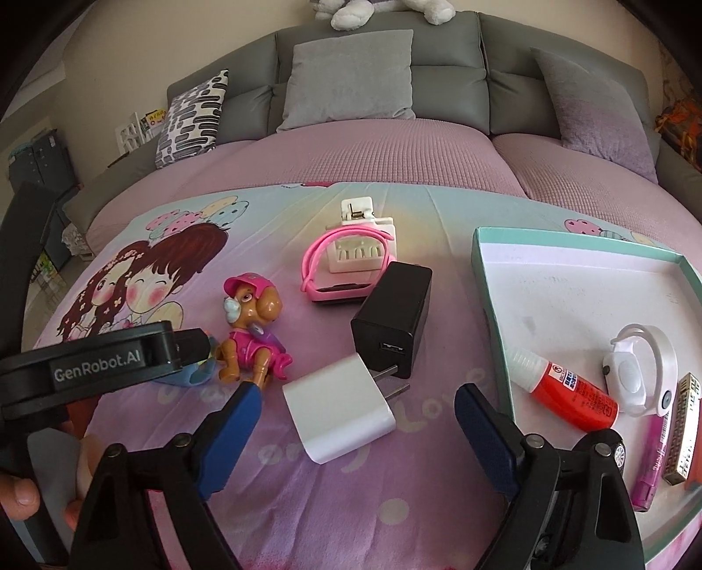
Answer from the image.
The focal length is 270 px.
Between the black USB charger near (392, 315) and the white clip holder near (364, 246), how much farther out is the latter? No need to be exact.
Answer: It's 0.07 meters farther away.
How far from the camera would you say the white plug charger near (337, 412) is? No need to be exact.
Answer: Somewhere near 0.11 meters.
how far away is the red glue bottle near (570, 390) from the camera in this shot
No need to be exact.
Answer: Depth: 0.09 meters.
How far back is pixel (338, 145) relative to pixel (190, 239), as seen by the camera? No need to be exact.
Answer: by 0.16 meters
